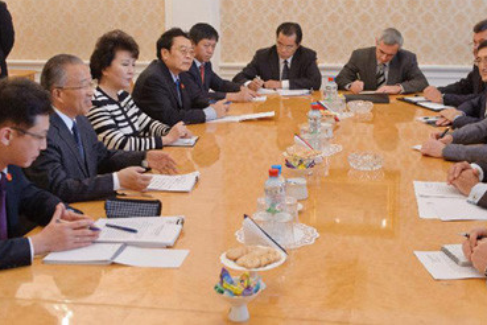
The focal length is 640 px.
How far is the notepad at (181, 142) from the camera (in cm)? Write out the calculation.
Edge pixels: (167, 145), (197, 140)
Physical size across the view ≈ 17.9 cm
Apparent size = √((197 - 167)² + (145 - 140)²) = 30 px
Distance from the camera = focal length × physical size / apparent size = 640 × 17.9 / 30 = 381.9 cm
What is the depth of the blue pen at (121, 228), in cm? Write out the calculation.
Edge pixels: (105, 224), (138, 232)
Physical size across the view ≈ 12.1 cm
Apparent size = √((138 - 105)² + (232 - 224)²) = 34 px
Distance from the camera = focal length × physical size / apparent size = 640 × 12.1 / 34 = 227.8 cm
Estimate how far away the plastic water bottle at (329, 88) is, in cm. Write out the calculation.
Edge pixels: (328, 76), (331, 102)
Physical size across the view ≈ 20.1 cm
Apparent size = √((331 - 328)² + (102 - 76)²) = 26 px
Distance from the camera = focal length × physical size / apparent size = 640 × 20.1 / 26 = 494.8 cm
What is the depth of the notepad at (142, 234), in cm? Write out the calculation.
Edge pixels: (99, 231), (181, 231)
Physical size across the view ≈ 29.5 cm
Apparent size = 181 - 99 = 82 px
Distance from the camera = focal length × physical size / apparent size = 640 × 29.5 / 82 = 230.2 cm
